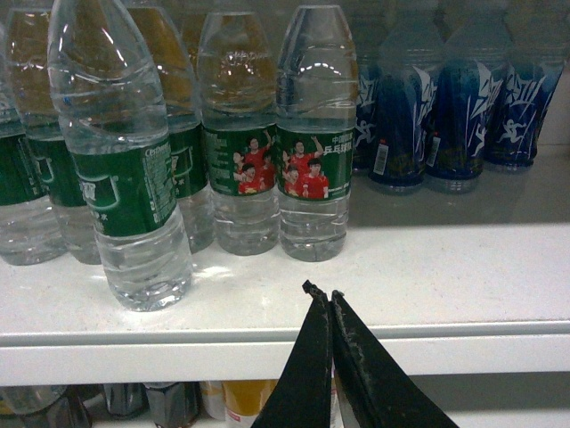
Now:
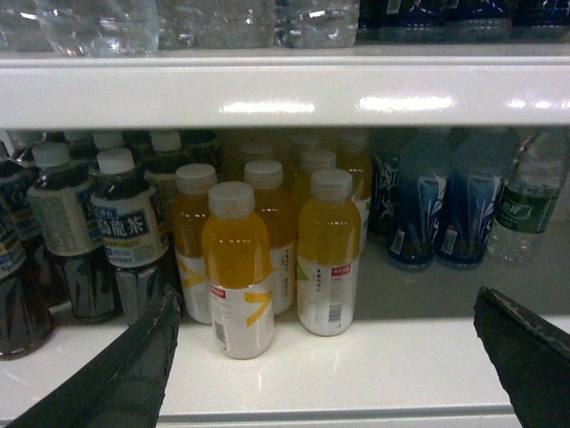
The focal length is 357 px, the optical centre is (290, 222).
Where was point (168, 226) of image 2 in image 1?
hidden
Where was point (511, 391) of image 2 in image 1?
on the gripper
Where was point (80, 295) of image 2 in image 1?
[114, 397]
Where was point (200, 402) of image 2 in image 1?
out of view
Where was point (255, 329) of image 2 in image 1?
out of view
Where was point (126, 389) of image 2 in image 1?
on the gripper
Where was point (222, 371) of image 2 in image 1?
out of view
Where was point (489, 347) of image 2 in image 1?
on the gripper
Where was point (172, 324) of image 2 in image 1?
on the gripper
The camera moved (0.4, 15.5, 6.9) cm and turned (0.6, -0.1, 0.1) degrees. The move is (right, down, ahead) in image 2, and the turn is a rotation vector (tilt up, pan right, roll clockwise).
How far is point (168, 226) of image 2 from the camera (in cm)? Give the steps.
Match in image 1: hidden, so can't triangulate
Estimated depth ≈ 38.4 cm
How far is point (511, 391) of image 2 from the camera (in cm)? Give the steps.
Match in image 1: it moves with the camera, so can't triangulate
Estimated depth ≈ 8.8 cm
